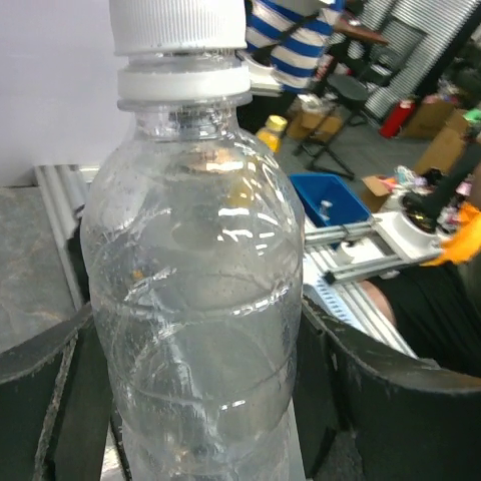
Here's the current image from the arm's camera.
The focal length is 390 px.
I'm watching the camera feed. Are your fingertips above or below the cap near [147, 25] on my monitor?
Below.

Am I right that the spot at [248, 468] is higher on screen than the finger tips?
No.

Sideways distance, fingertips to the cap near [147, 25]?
1.1 centimetres left.

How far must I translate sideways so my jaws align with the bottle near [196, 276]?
0.1 centimetres left.

